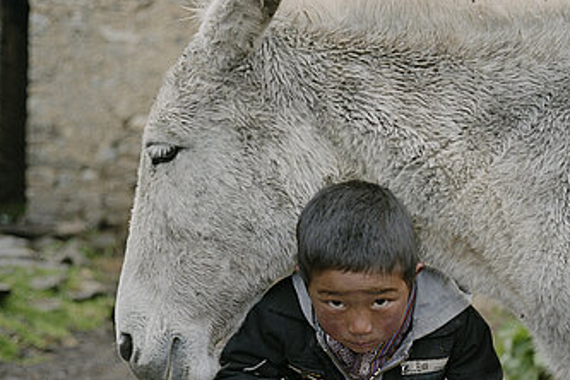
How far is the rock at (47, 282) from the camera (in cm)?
821.1
